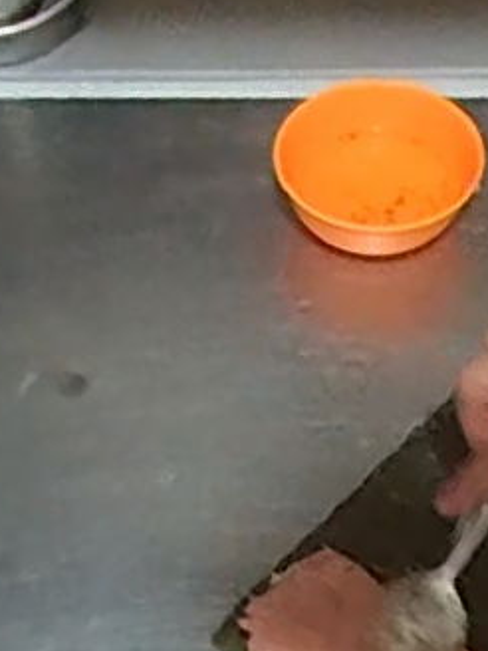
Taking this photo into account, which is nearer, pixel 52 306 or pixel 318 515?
pixel 318 515

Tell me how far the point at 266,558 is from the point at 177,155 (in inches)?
10.44

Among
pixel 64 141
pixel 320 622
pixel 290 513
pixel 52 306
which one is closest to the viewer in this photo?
pixel 320 622

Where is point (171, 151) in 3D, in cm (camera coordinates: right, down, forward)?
(-4.2, -10.0, 67.9)

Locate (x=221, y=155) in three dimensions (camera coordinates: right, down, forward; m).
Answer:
(-0.013, -0.097, 0.673)

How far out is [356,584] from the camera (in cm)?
48.5

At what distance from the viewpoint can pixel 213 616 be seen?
0.49 m

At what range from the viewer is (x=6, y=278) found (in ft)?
2.04

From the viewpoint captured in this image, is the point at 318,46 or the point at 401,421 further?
the point at 318,46

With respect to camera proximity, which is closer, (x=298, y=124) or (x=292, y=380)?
(x=292, y=380)

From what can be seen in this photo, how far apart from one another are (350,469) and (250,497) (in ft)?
0.16

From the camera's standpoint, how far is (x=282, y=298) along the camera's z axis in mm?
607

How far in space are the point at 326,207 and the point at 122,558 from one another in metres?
0.23

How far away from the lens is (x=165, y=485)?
0.54 m

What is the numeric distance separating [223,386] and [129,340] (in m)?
0.06

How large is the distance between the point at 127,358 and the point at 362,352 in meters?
0.12

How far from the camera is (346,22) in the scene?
0.78 metres

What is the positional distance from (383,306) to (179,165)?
0.512 feet

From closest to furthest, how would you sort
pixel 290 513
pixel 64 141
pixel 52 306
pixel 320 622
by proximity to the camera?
pixel 320 622, pixel 290 513, pixel 52 306, pixel 64 141

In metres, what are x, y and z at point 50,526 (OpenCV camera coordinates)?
(-0.089, 0.093, 0.526)

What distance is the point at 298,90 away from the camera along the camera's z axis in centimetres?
70.2

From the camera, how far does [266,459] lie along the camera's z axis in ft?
1.79

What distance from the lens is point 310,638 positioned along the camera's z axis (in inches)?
18.74
